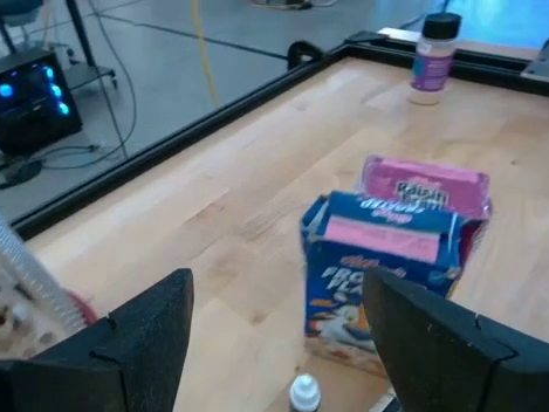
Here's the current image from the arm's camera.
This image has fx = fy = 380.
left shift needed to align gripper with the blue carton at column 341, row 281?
nope

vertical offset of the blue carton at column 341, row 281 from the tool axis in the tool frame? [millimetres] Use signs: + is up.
-52

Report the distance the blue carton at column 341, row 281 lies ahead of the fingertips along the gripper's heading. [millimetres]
89

